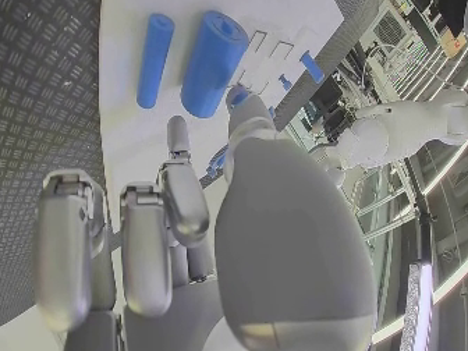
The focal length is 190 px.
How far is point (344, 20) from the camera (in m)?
0.282
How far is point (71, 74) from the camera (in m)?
0.081
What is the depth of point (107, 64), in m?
0.092
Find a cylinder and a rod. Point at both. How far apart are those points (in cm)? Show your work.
Cylinder: pixel (213, 63), depth ≈ 11.2 cm
Rod: pixel (153, 57), depth ≈ 9.6 cm
Difference across the image ≈ 3.4 cm
Depth difference = 11.2 - 9.6 = 1.6 cm
Straight-line distance = √(difference across the image² + depth difference²) = √(3.4² + 1.6²) = 3.8 cm
